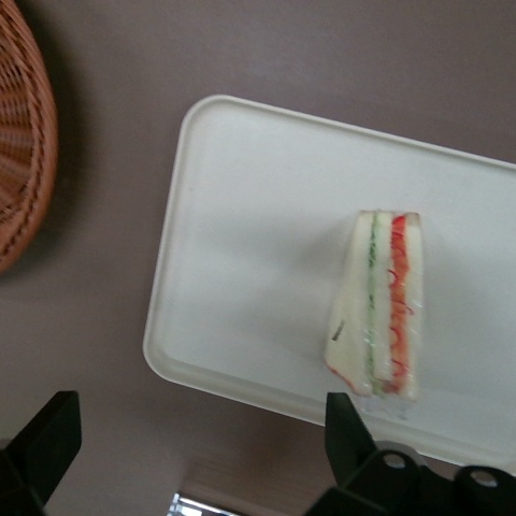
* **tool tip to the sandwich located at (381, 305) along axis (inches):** 5
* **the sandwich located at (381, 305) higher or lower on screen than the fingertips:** higher
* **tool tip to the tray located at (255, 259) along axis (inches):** 8
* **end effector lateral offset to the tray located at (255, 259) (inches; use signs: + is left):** -1
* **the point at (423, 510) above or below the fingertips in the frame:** below
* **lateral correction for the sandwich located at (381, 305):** right
